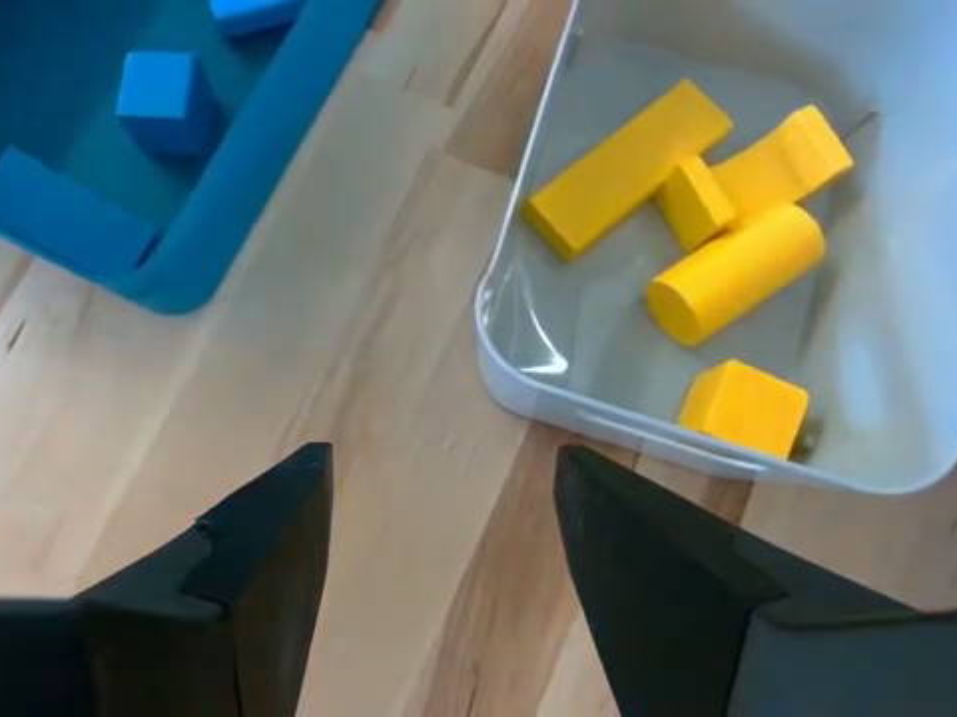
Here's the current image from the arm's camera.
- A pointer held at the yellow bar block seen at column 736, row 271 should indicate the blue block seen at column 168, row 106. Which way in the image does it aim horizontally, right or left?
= left
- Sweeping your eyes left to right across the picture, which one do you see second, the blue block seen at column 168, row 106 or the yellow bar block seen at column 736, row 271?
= the yellow bar block
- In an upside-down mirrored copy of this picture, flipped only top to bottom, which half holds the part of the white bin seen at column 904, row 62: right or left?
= right
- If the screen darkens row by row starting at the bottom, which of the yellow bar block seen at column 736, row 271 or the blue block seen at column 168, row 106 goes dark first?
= the yellow bar block
